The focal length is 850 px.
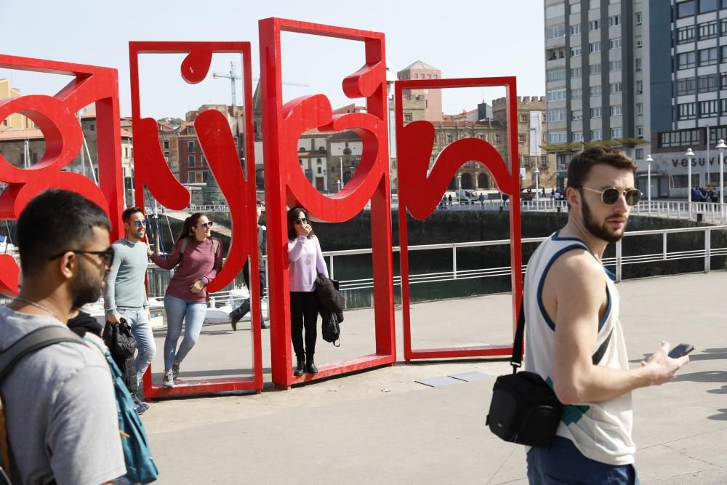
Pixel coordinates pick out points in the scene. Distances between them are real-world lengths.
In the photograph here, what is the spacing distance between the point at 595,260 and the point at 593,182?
0.96 ft

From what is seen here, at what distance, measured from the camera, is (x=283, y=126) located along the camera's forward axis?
7.06 metres

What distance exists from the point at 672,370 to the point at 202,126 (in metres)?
5.10

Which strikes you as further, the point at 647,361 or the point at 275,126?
the point at 275,126

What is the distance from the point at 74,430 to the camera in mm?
1797

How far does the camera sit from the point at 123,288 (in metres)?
6.31

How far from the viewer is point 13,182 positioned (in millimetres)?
6203

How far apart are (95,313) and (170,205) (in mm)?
4989

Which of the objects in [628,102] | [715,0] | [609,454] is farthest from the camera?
[628,102]

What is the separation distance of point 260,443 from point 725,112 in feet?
223

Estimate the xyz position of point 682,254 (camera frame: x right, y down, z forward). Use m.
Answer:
(6.78, 0.26, 18.17)

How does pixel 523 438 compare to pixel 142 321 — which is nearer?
pixel 523 438

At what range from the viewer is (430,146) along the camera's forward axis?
26.2ft

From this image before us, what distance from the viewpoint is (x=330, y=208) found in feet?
24.5

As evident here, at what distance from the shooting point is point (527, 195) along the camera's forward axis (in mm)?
75812

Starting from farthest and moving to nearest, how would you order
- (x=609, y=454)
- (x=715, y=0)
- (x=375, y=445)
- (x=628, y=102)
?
(x=628, y=102) → (x=715, y=0) → (x=375, y=445) → (x=609, y=454)

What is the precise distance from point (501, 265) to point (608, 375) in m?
46.4

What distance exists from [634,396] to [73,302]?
5.34 m

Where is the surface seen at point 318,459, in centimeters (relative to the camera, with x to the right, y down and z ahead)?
(-27, 133, 524)

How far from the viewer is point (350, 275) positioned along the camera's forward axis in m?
46.2

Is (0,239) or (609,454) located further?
(0,239)

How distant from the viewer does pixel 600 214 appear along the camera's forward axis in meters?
2.54

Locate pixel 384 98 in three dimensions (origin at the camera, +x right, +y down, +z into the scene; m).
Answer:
(0.19, -1.31, 7.80)
